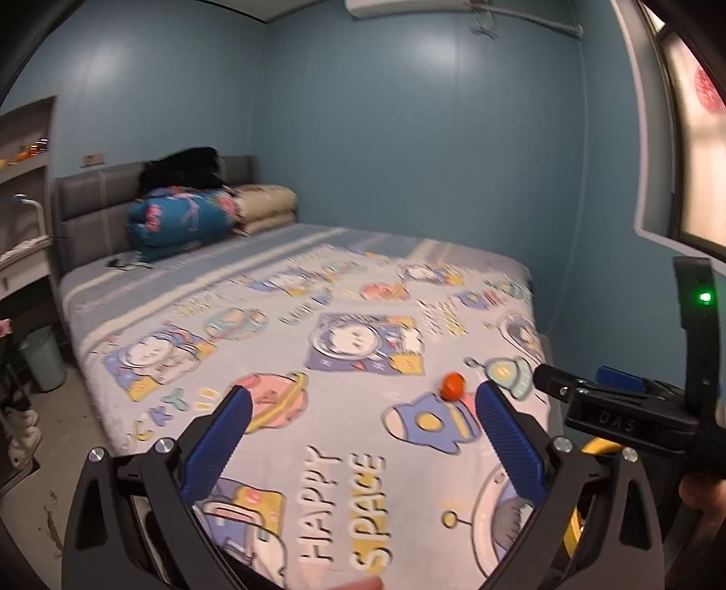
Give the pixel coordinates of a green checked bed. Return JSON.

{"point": null}

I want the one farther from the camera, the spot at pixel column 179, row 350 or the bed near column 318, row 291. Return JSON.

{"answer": "bed near column 318, row 291"}

